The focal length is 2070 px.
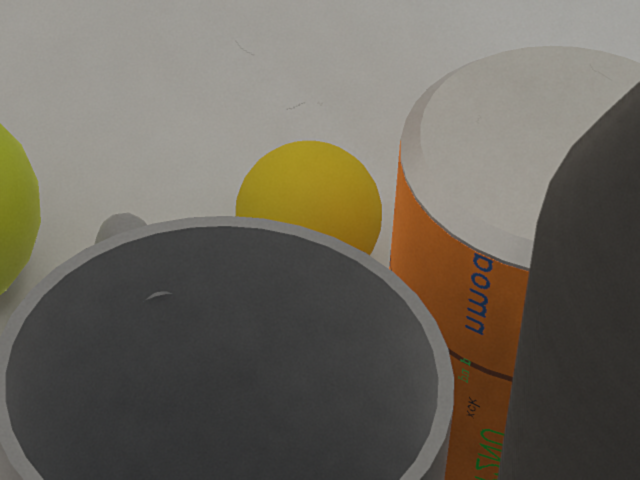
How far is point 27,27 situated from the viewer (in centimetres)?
64.3

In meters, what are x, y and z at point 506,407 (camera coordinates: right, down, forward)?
(0.041, 0.037, 0.454)

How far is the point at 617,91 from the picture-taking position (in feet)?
1.508

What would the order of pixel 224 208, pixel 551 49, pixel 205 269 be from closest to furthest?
1. pixel 205 269
2. pixel 551 49
3. pixel 224 208

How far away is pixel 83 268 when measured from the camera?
41.6cm

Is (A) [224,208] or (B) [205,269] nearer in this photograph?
(B) [205,269]

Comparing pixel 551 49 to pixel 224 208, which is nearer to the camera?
pixel 551 49

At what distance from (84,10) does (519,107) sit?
0.233 meters

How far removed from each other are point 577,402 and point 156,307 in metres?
0.214

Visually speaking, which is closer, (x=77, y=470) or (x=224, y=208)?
(x=77, y=470)

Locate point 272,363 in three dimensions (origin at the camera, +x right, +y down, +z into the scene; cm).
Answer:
(-1.0, 2.7, 45.2)

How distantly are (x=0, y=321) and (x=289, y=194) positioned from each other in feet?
0.281

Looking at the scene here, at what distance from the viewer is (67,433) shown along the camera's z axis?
1.452 feet

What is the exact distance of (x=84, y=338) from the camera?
429mm

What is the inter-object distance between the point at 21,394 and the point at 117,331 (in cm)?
3.2

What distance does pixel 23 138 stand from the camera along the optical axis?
1.989 feet

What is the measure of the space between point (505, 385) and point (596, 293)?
0.723 feet

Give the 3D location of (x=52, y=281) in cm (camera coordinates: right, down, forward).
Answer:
(-5.3, 0.8, 41.1)

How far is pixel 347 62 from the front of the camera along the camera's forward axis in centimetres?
63.7

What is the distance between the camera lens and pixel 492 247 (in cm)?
42.7

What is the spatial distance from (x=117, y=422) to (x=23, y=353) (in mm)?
53

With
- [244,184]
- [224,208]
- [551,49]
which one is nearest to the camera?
[551,49]

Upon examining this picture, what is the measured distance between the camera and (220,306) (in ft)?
1.446
